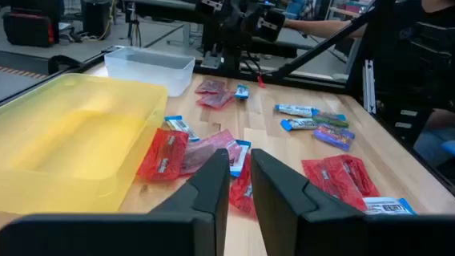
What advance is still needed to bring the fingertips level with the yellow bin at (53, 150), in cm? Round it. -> 23 centimeters.
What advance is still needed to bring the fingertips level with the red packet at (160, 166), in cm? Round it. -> 21 centimeters.
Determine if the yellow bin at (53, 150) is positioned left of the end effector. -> Yes.
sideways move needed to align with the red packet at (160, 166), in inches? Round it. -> Left by 3 inches.
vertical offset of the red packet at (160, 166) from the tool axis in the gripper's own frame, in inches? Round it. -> Down by 5 inches.
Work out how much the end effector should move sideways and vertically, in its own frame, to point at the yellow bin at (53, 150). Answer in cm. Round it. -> Left by 24 centimeters; down by 12 centimeters.
